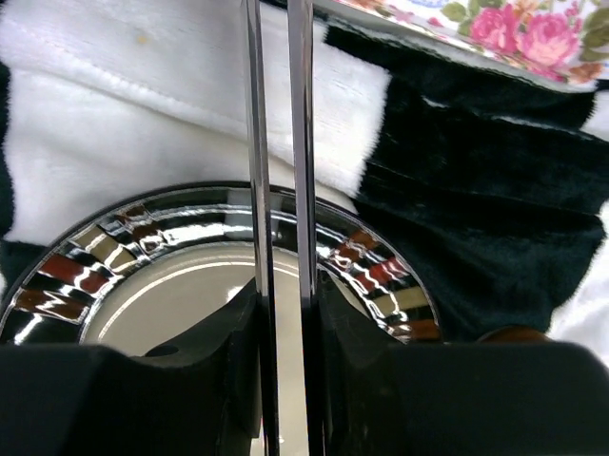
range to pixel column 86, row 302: 171 mm
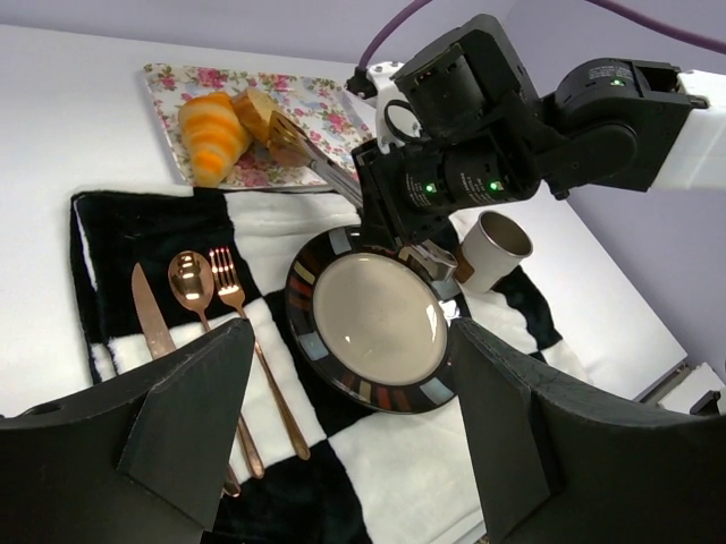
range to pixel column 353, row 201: 453 mm
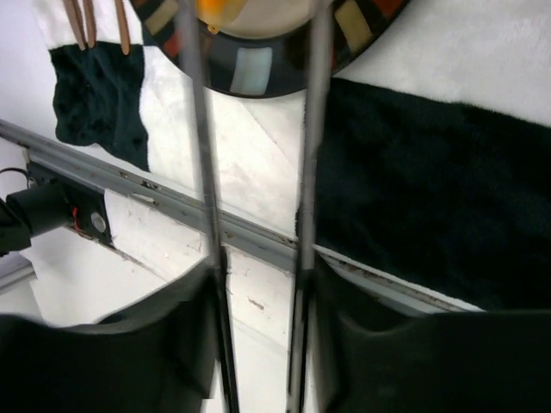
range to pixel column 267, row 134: 229 mm
